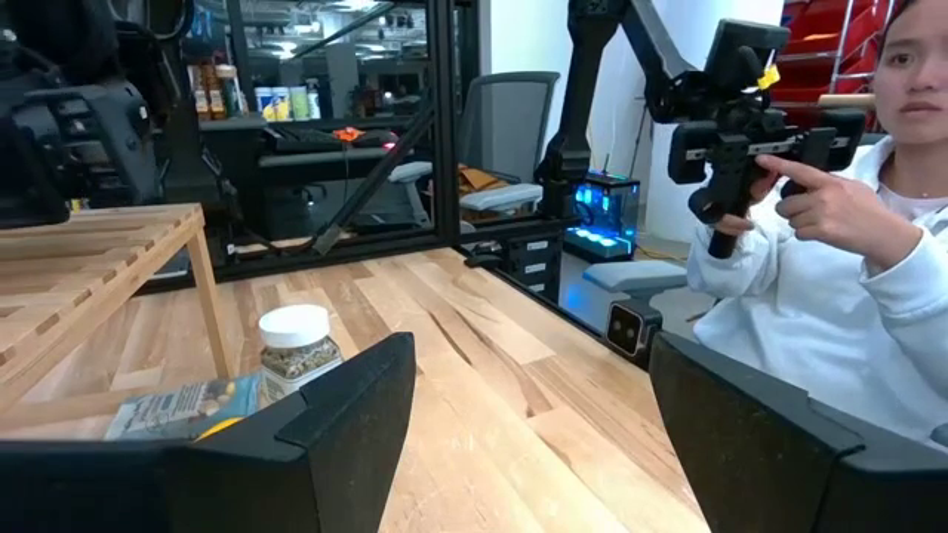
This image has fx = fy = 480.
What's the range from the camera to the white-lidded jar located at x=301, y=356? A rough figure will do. 0.32 m.
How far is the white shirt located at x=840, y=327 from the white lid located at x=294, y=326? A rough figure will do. 0.54 m.
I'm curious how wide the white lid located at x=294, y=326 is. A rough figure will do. 0.04 m.
